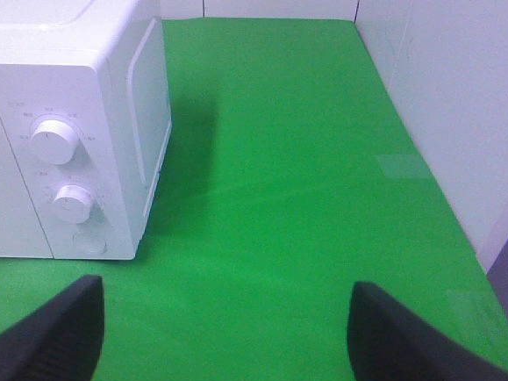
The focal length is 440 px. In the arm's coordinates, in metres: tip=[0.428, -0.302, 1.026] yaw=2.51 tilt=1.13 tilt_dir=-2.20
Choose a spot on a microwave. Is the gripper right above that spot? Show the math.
Microwave: at (46, 132)
Where the gripper would land: below the image
Error right in the image ≈ -0.150 m
Error up in the image ≈ 0.236 m
Image right, in the arm's axes = (cos(yaw), sin(yaw)) = (cos(2.51), sin(2.51)) = (-0.807, 0.590)
Image up, in the arm's axes = (-sin(yaw), cos(yaw)) = (-0.590, -0.807)
Move = error right × image right + error up × image up = -0.150 × (-0.807, 0.590) + 0.236 × (-0.590, -0.807) = (-0.018, -0.279) m
New position = tip + move = (0.428, -0.302) + (-0.018, -0.279) = (0.410, -0.581) m
Length of the move = √((-0.018)² + (-0.279)²) = 0.280 m
Lined up (within 0.02 m)? 0.280 ≥ 0.02, so no
